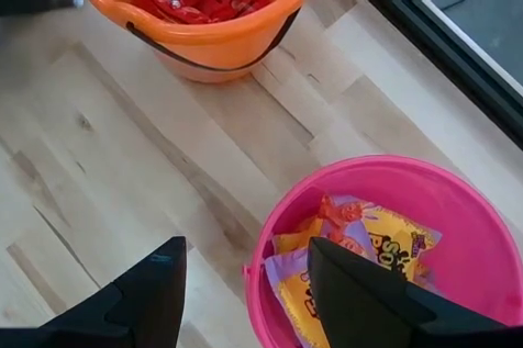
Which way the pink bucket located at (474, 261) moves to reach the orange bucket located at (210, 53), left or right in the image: left.
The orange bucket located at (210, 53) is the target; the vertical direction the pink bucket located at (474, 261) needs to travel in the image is up.
